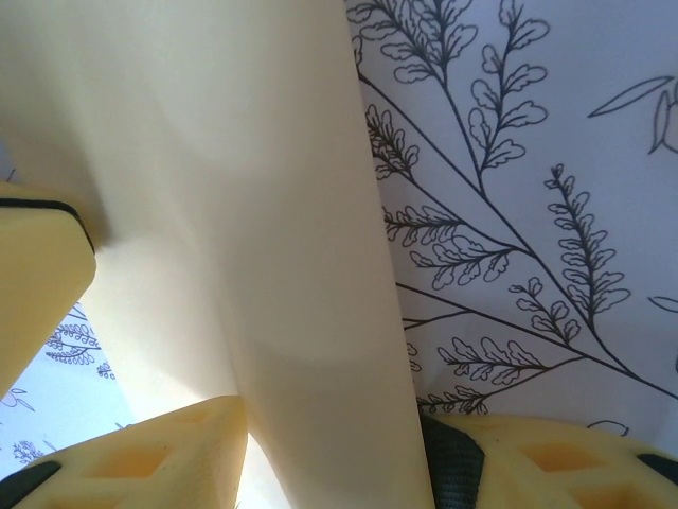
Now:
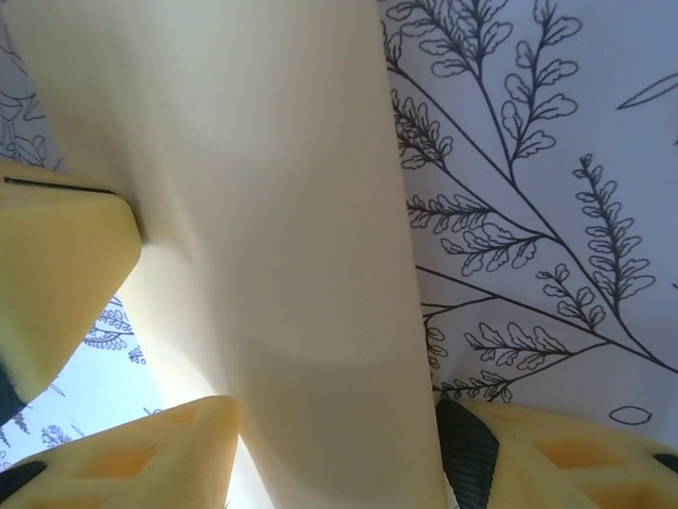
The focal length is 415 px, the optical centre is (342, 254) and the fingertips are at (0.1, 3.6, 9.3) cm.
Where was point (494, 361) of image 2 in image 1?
[468, 375]
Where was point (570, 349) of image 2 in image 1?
[545, 363]
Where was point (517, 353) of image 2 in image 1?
[491, 368]
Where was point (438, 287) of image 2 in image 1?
[408, 301]
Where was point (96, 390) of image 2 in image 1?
[66, 405]
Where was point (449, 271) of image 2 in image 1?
[420, 285]
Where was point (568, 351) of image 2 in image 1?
[543, 366]
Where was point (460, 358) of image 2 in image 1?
[434, 373]
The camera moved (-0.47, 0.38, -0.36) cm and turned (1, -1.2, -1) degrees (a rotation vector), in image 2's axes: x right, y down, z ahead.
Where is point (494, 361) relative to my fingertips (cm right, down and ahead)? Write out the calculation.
In image 1: (468, 375)
Lens distortion: small
With the camera's turn undone = (468, 375) rotated by (-1, 1.2, 1) degrees = (476, 386)
Shift in y = 386 − 361 = 25 px
Pixels from centre = 386 − 254 = 132 px
Depth = (focal length × move down − pixels from centre × move ahead) / shift = (415 × 0.38 − 132 × (-0.36)) / 25 = (157.7 − (-47.52)) / 25 = 205.22 / 25 = 8.2 cm
Right of the camera = (x − centre x) × depth / focal length = (494 − 342) × 8.2 / 415 = 3.0 cm
Down from the camera = (y − centre y) × depth / focal length = (361 − 254) × 8.2 / 415 = 2.1 cm
Offset = (right, down, depth) − fingertips = (3.0, 2.1, 8.2) − (0.1, 3.6, 9.3) = (2.9, -1.5, -1.1) cm
Between the fingers? maybe
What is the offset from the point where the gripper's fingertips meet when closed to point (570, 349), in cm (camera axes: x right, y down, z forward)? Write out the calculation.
In image 1: (545, 363)
Lens distortion: small
With the camera's turn undone = (545, 363) rotated by (-1, 1.2, 1) degrees = (555, 376)
Shift in y = 376 − 349 = 27 px
Pixels from centre = 376 − 254 = 122 px
Depth = (focal length × move down − pixels from centre × move ahead) / shift = (415 × 0.38 − 122 × (-0.36)) / 27 = (157.7 − (-43.92)) / 27 = 201.62 / 27 = 7.5 cm
Right of the camera = (x − centre x) × depth / focal length = (570 − 342) × 7.5 / 415 = 4.1 cm
Down from the camera = (y − centre y) × depth / focal length = (349 − 254) × 7.5 / 415 = 1.7 cm
Offset = (right, down, depth) − fingertips = (4.1, 1.7, 7.5) − (0.1, 3.6, 9.3) = (4.0, -1.9, -1.8) cm
Between the fingers? no
